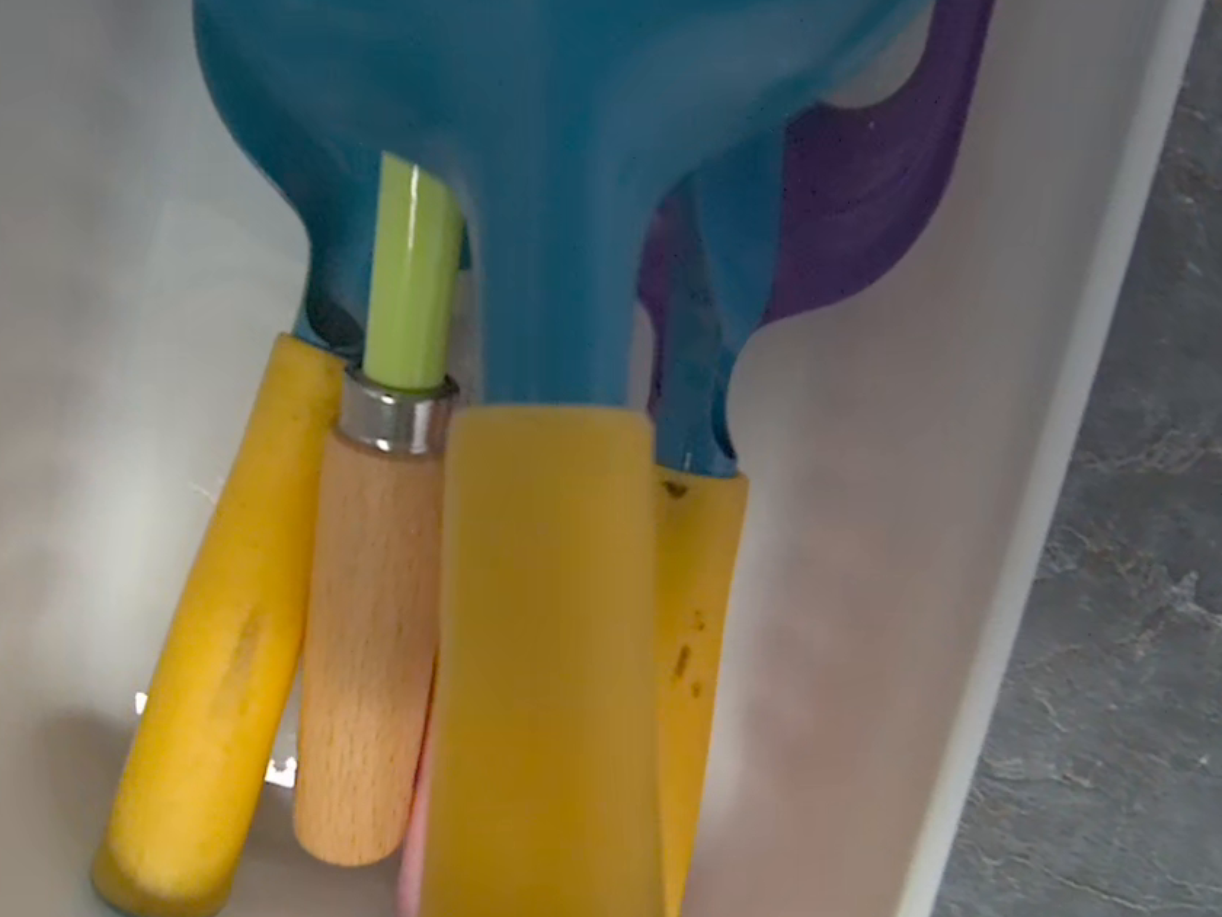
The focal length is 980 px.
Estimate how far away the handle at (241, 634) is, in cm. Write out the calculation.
Actual size: about 2.4 cm
Edge pixels: (174, 614), (301, 653)
Size in pixels = sqrt((301 - 174)^2 + (653 - 614)^2) = 133 px
Distance from the camera = focal length * actual size / size in pixels = 980 * 2.4 / 133 = 17.7 cm
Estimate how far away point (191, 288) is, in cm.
17.8
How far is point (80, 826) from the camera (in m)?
0.184
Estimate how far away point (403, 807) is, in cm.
18.3
